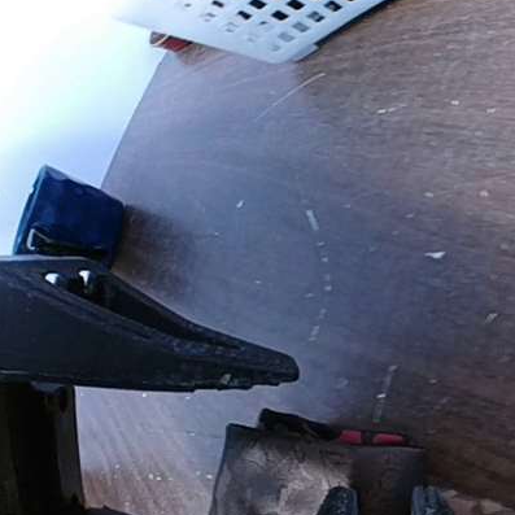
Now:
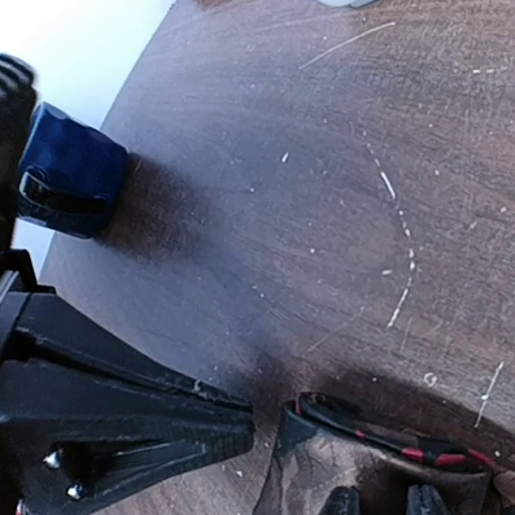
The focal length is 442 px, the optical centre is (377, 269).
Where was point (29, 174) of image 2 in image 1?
[34, 230]
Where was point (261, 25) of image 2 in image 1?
[226, 82]
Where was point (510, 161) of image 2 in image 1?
[402, 189]
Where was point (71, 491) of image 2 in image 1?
moved
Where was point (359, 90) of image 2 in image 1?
[295, 138]
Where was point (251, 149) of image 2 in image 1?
[216, 198]
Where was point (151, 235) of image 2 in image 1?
[143, 279]
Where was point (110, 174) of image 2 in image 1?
[108, 226]
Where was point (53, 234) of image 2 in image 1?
hidden
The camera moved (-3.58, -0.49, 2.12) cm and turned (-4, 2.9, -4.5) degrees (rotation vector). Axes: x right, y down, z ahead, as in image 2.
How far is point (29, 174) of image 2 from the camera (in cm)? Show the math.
In image 1: (34, 230)
Lens distortion: too large to triangulate
Depth by eye ≈ 21.8 cm
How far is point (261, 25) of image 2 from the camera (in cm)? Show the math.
In image 1: (226, 82)
Lens distortion: too large to triangulate
Depth by eye ≈ 24.7 cm
